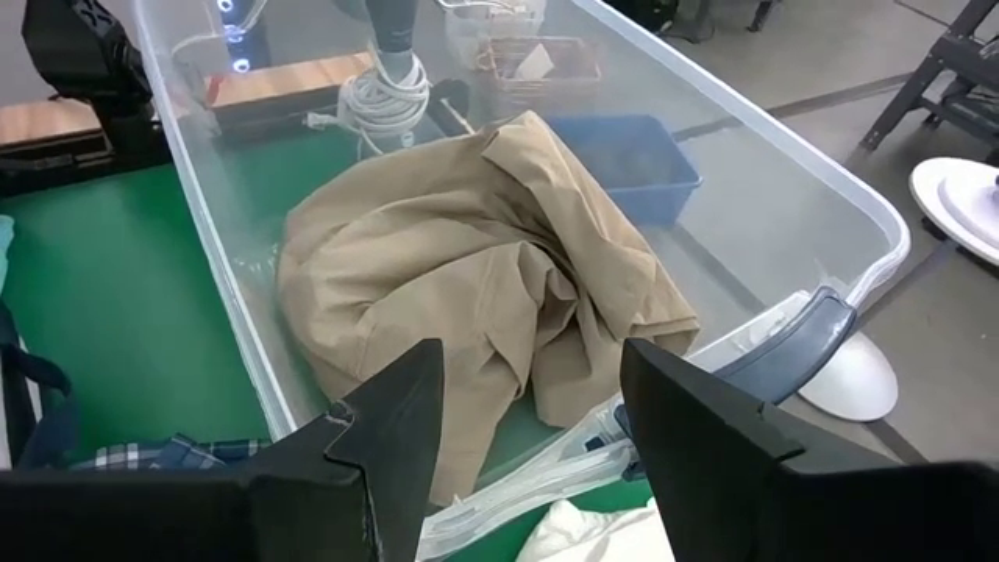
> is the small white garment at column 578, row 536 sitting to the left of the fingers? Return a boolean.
false
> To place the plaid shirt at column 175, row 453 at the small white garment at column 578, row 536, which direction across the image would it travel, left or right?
right
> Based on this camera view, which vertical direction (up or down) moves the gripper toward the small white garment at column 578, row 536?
down
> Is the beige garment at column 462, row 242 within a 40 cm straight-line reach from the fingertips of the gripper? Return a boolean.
true
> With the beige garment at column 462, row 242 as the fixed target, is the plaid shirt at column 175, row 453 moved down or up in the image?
up
